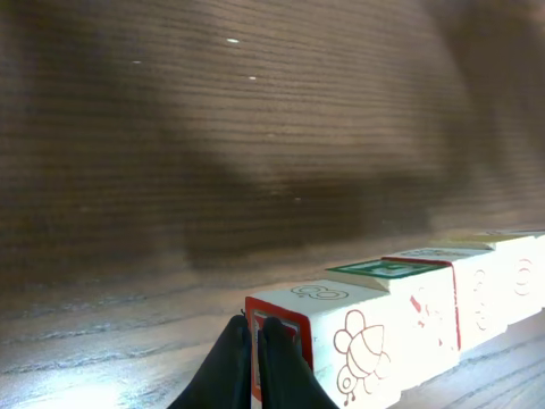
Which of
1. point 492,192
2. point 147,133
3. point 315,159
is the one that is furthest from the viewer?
point 492,192

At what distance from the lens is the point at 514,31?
0.978ft

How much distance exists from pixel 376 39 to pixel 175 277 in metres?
0.169

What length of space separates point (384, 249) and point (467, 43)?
164 millimetres

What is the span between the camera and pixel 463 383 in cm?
24.3

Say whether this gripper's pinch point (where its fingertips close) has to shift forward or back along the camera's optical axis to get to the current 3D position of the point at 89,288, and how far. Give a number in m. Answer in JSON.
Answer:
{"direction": "forward", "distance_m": 0.031}

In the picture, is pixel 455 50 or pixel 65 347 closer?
pixel 65 347

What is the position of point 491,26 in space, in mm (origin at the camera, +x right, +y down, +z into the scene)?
(162, -132, 279)

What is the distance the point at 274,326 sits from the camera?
0.085 metres

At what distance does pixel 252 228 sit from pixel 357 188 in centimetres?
6.7

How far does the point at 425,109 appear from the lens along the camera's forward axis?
232mm

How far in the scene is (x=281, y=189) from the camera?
0.562 feet

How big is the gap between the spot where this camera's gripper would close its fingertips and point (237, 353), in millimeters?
24

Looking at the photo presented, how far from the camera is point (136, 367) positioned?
0.438 feet

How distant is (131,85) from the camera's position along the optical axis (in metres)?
0.136

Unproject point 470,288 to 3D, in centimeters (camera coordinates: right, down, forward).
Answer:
(6.4, 2.7, 12.1)

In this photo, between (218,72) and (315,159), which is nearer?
(218,72)

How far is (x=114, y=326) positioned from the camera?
13.0 centimetres

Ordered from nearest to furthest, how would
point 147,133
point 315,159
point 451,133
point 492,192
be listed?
1. point 147,133
2. point 315,159
3. point 451,133
4. point 492,192

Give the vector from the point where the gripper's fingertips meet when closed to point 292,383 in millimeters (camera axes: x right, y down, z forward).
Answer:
(8, -4, -34)

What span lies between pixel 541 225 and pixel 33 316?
1.170ft

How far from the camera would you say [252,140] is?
0.538ft

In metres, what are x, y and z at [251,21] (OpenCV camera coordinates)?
(-0.010, -0.083, 0.165)

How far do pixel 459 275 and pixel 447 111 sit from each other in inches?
6.36

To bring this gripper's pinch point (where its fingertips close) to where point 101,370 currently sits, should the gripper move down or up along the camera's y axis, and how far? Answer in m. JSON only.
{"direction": "down", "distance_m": 0.025}

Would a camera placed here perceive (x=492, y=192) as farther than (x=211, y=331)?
Yes

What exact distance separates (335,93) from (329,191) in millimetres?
51
